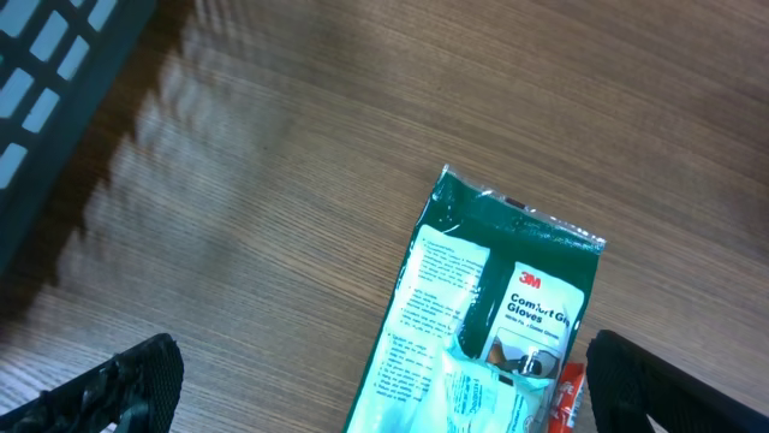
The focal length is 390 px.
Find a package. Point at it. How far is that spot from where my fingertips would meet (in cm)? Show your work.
Where the fingertips would meet: pixel (382, 356), depth ≈ 9.5 cm
Package: pixel (498, 272), depth ≈ 27.1 cm
Forward = object depth - fingertip depth = 27.1 - 9.5 = 17.6 cm
Right of the fingertips ≈ 7.9 cm
Down from the fingertips ≈ 0.4 cm
Total distance = sqrt(forward^2 + right^2 + down^2) = sqrt(17.6^2 + 7.9^2 + 0.4^2) = 19.3 cm
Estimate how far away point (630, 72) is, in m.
0.33
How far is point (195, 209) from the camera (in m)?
0.28
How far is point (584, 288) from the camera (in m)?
0.28
